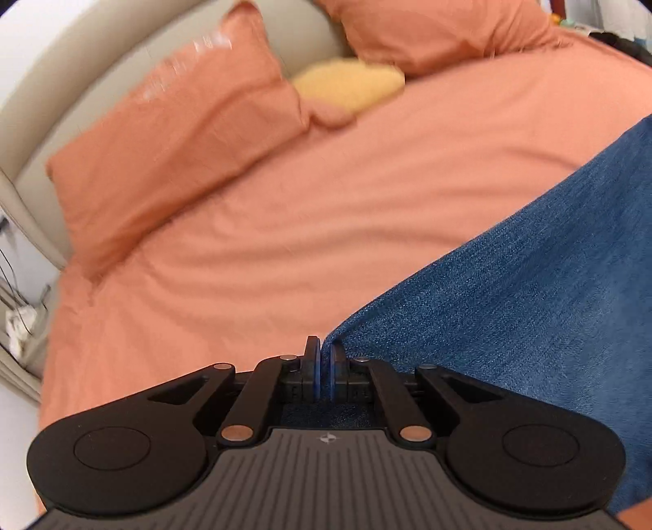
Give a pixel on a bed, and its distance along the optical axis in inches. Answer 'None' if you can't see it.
(285, 228), 15.2 inches

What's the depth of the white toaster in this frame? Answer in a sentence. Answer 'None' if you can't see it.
None

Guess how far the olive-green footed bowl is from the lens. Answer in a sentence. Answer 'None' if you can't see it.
None

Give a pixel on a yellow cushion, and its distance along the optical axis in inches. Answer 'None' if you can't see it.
(346, 85), 20.6 inches

